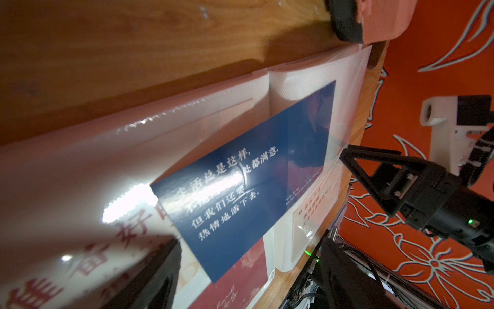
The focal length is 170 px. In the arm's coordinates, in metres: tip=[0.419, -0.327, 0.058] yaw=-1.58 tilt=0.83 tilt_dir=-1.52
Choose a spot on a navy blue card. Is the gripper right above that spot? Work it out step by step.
Navy blue card: pixel (229, 195)
Spot straight below the gripper: (222, 223)
Error right in the picture ≈ 0.006 m
Error up in the picture ≈ 0.017 m
Picture right, in the arm's axes = (cos(yaw), sin(yaw)) = (cos(-1.58), sin(-1.58)) = (-0.009, -1.000)
Picture up, in the arm's axes = (-sin(yaw), cos(yaw)) = (1.000, -0.009)
Move = error right × picture right + error up × picture up = 0.006 × (-0.009, -1.000) + 0.017 × (1.000, -0.009) = (0.017, -0.006) m
New position = tip + move = (0.419, -0.327) + (0.017, -0.006) = (0.436, -0.333) m
Length of the move = √(0.017² + (-0.006)²) = 0.018 m
Lined up (within 0.02 m)? 0.018 < 0.02, so yes
